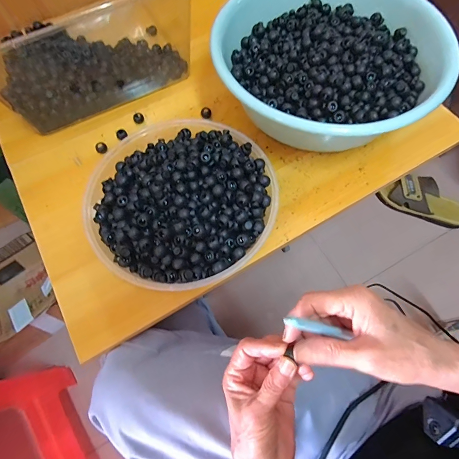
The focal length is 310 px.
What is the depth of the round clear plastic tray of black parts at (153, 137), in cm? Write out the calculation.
Endpoints: (81, 205), (279, 205)
Real size: about 24.3 cm
Apparent size = 279 - 81 = 198 px
Distance = focal length * real size / apparent size = 310 * 24.3 / 198 = 38.0 cm
